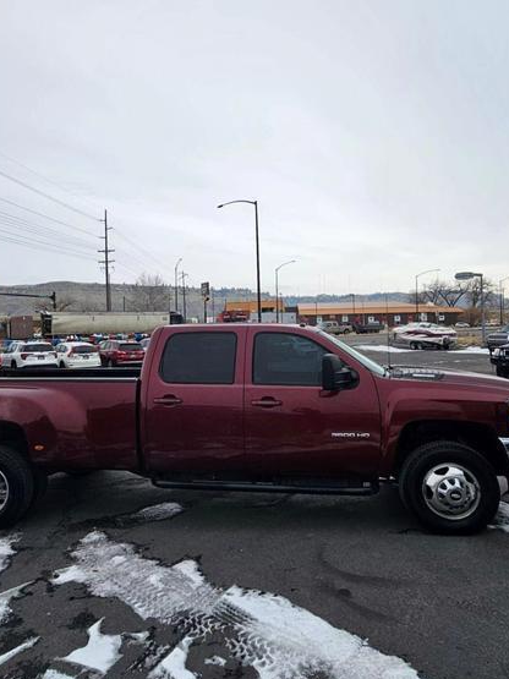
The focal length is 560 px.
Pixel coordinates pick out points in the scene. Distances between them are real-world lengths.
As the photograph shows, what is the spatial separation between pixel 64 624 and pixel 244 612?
1.10 metres

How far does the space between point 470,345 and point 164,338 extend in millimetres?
41435

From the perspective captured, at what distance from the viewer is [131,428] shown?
5.07m

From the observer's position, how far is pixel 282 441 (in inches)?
195

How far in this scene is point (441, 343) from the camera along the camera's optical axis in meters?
39.0

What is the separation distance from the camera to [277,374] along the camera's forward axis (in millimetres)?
5122

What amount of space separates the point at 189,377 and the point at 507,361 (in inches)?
592

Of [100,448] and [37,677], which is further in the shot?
[100,448]

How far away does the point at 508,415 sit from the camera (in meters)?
4.88

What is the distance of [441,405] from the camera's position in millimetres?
4878

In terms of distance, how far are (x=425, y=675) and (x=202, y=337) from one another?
318 cm

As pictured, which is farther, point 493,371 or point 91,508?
point 493,371

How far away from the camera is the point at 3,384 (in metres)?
5.27

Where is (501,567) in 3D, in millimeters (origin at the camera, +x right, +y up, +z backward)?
(1790, -1659, -4311)

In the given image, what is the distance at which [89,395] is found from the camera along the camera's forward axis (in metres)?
5.12

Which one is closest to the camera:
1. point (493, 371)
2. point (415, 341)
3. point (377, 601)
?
point (377, 601)

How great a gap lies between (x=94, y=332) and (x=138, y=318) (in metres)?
5.51

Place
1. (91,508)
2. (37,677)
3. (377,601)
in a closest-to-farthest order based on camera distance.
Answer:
(37,677), (377,601), (91,508)

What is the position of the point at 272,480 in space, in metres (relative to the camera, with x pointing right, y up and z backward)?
(0.15, -1.25, -5.08)

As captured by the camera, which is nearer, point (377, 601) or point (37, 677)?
point (37, 677)

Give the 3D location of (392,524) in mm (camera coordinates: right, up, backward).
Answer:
(1212, -1640, -5170)

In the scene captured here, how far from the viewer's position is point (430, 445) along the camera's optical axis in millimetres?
4884

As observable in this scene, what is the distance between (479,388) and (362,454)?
1159 mm
